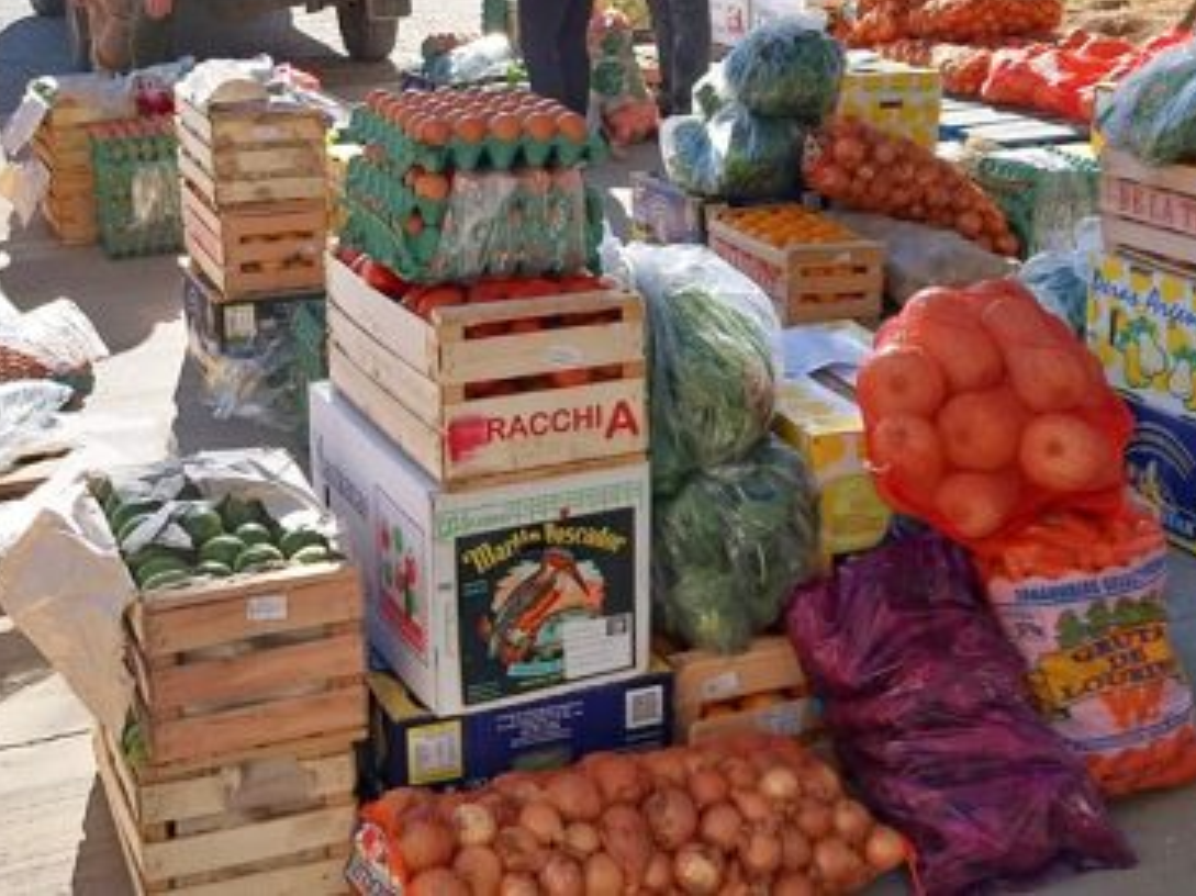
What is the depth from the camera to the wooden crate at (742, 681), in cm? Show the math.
Edges: (674, 696), (813, 696)
True size parallel to the image plane ≈ 27.9 cm
Apparent size = 813 − 674 = 139 px
Focal length ≈ 1890 px
Depth = focal length × true size ÷ apparent size = 1890 × 27.9 ÷ 139 = 379.4 cm
